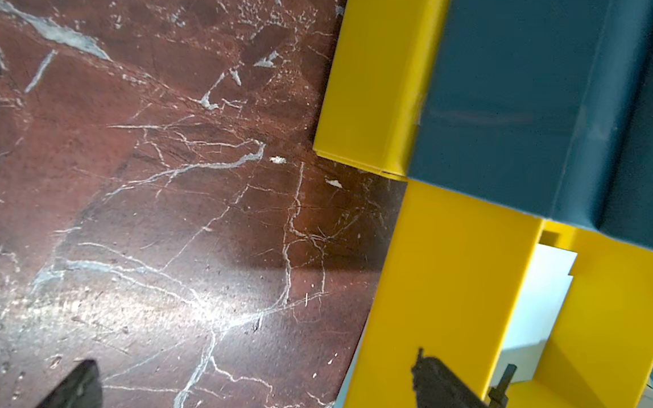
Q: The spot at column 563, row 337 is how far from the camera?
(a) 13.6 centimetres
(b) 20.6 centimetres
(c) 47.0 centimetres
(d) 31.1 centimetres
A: d
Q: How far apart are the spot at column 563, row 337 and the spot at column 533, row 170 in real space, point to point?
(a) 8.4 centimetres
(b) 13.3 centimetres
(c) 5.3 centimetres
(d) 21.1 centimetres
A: d
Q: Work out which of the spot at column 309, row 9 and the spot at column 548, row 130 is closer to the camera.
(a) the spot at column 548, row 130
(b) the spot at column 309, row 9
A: a
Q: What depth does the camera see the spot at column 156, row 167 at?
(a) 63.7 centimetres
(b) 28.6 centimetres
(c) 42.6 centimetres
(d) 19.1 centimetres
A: d
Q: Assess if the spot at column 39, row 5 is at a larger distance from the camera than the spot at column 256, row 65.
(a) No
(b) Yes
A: a
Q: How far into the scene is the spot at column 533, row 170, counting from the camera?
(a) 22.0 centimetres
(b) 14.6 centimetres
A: b
